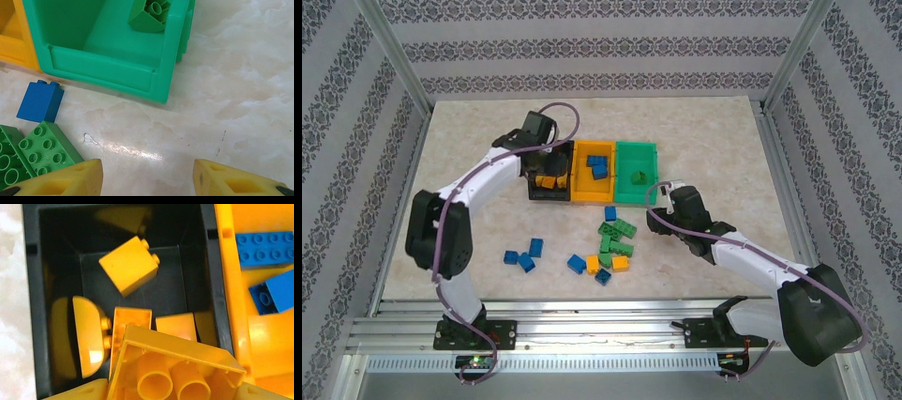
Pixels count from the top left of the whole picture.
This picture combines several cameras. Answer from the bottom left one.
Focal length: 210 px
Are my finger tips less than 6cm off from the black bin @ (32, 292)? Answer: Nope
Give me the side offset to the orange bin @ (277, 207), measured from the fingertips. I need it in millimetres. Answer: Right 81mm
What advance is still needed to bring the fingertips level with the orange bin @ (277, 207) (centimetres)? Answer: 10.6cm
